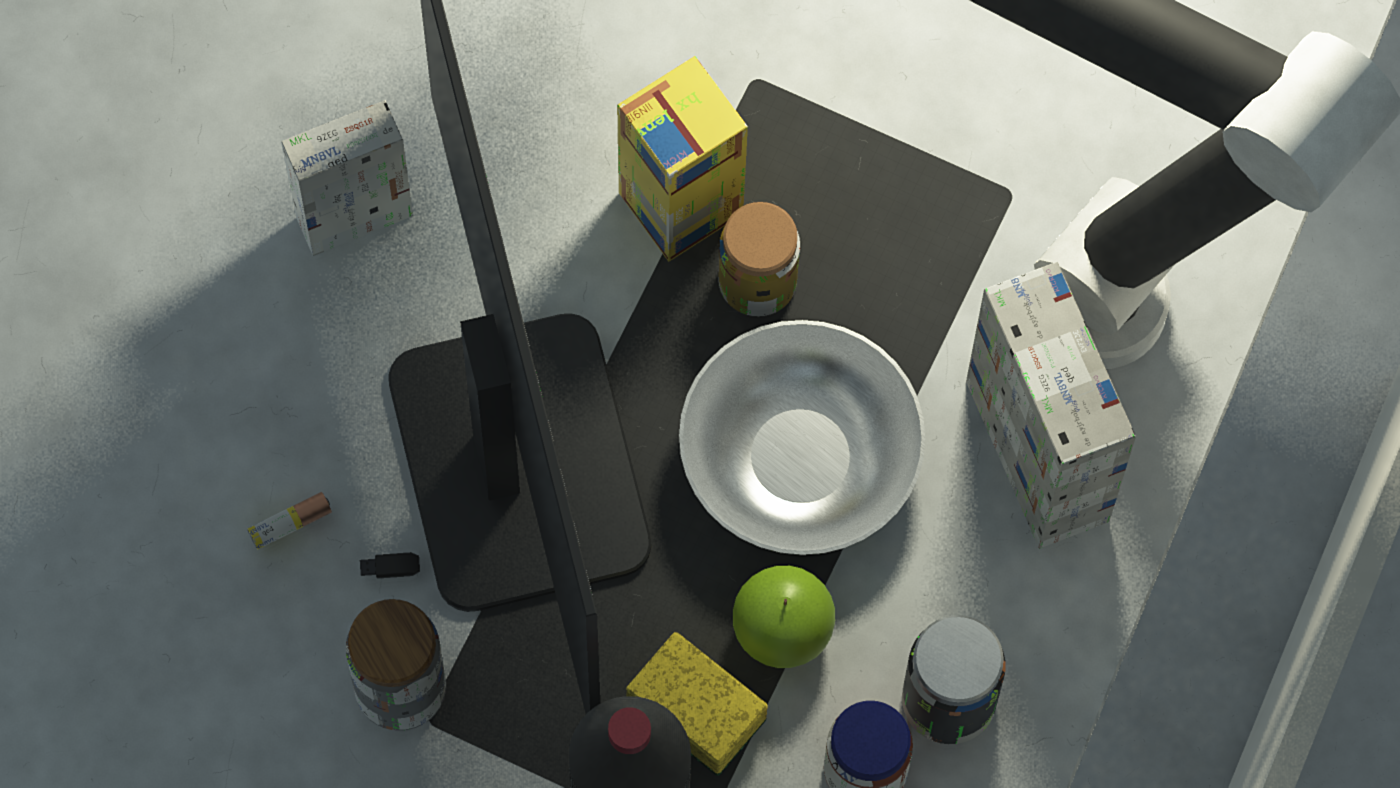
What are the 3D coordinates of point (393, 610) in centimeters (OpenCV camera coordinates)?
(-22.9, 16.1, 357.4)

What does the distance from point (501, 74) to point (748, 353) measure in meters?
0.320

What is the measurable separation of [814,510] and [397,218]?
1.340 feet

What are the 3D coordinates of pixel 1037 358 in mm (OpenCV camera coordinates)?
(251, -26, 3558)

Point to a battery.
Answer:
(289, 520)

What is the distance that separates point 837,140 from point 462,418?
0.381 metres

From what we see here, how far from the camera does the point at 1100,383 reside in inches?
139.87

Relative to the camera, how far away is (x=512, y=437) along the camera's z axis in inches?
141.82

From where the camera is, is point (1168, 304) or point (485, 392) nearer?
point (485, 392)

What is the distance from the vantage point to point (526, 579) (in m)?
3.716

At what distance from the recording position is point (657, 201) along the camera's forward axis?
3719 millimetres

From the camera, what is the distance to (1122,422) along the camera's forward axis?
354.3cm

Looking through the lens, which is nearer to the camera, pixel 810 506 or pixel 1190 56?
pixel 1190 56

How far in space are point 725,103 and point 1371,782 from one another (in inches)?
52.20

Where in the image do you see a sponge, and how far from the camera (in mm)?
(701, 701), 3655 mm

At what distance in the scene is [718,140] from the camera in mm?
3641

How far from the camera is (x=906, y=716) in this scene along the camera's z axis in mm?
3688

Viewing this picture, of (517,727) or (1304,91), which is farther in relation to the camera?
(517,727)

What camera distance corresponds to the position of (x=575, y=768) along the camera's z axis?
3.434m
